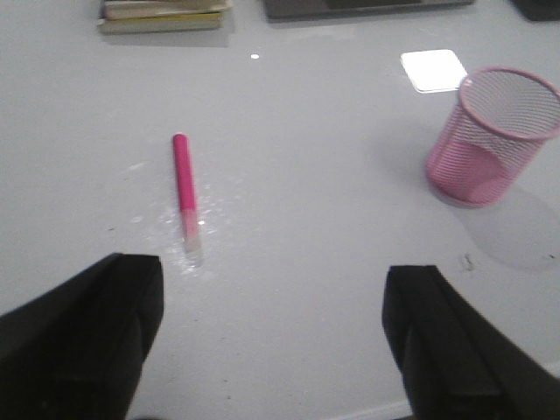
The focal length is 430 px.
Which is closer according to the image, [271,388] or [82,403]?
[82,403]

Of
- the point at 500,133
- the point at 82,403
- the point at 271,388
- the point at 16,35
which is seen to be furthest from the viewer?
the point at 16,35

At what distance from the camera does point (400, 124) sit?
0.47m

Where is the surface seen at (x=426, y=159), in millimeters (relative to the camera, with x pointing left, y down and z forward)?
(-147, -31, 435)

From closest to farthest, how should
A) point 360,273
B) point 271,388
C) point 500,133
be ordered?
point 271,388, point 500,133, point 360,273

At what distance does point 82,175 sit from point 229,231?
0.16 metres

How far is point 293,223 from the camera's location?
15.40 inches

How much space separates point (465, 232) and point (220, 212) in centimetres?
22.5

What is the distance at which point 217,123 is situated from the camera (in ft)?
1.52

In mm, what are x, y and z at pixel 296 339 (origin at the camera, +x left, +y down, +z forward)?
(-12, 114, 329)

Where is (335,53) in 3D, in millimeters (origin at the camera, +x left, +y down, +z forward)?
(-69, -173, 545)

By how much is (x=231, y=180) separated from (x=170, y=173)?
0.06m

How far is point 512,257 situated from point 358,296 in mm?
144

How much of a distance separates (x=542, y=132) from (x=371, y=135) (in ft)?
0.51

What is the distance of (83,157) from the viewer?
0.43 metres

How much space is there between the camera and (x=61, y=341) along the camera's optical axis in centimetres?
7.7

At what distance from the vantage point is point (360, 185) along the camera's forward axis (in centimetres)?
42.0

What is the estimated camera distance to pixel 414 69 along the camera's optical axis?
1.743 feet

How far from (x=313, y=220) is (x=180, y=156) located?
14.2 centimetres

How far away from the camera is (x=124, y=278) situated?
0.10 m

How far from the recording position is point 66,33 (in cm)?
54.7

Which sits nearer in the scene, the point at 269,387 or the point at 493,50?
the point at 269,387

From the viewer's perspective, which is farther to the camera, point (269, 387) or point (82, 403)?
point (269, 387)
